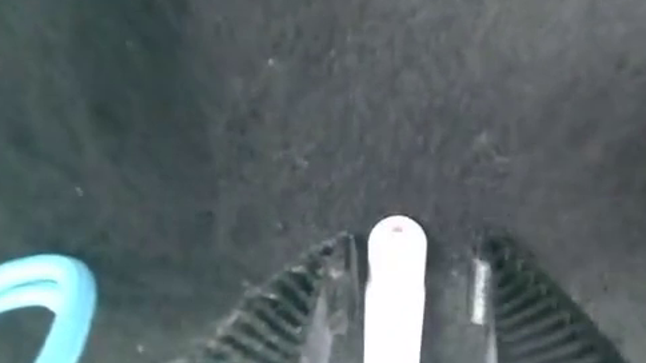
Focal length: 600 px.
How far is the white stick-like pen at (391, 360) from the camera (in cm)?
13.9
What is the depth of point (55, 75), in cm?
11.4
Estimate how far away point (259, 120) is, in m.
0.12
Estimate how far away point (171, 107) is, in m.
0.12
